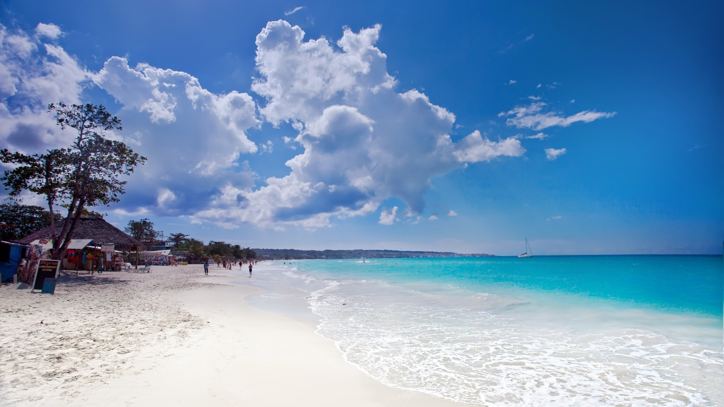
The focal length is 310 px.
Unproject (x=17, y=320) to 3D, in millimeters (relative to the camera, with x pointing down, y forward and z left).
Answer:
(2758, 7211, 8101)

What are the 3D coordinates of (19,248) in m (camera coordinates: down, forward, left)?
(2.41, 16.31, 18.18)

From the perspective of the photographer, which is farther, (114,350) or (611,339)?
(611,339)

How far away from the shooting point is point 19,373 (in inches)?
175

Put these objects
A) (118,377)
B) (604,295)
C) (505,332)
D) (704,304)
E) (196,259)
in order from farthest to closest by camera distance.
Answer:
(196,259) → (604,295) → (704,304) → (505,332) → (118,377)

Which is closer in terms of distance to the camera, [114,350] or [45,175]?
[114,350]

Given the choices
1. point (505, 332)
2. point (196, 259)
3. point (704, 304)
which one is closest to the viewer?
point (505, 332)

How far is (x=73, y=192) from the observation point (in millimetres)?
17469

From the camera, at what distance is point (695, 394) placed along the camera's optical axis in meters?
5.30

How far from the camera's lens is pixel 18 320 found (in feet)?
23.7

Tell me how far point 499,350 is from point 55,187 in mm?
23056

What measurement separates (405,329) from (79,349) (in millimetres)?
7755

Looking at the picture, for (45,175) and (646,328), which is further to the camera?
(45,175)

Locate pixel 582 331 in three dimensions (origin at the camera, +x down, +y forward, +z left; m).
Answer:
(4.07, 9.77, -7.02)

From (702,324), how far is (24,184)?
3151 cm

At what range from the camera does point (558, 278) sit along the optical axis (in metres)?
34.9

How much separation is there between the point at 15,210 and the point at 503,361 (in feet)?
207

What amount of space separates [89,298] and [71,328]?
5.90 m

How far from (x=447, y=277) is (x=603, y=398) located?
30686 millimetres

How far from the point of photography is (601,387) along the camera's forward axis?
18.1 feet

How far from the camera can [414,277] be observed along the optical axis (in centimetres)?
3619

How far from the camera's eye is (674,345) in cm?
824

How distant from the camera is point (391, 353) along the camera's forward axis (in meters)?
7.16
